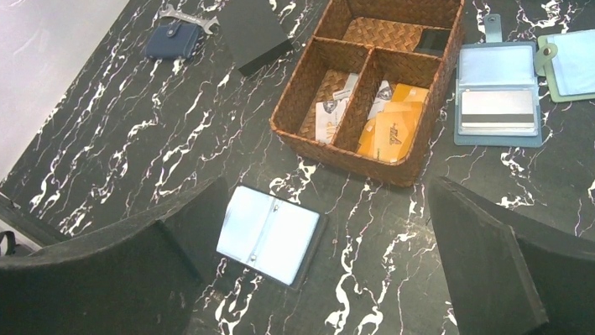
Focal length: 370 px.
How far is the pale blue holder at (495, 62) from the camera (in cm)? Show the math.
Real size ≈ 10.1 cm
Edge pixels: (457, 79), (537, 81)
Size in the image = √((537 − 457)² + (81 − 79)²) = 80 px
Distance from the camera = focal length × real size ÷ size in the image = 370 × 10.1 ÷ 80 = 46.7 cm
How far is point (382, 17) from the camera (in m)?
0.589
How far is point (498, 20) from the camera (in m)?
0.501
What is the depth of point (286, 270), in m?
0.465
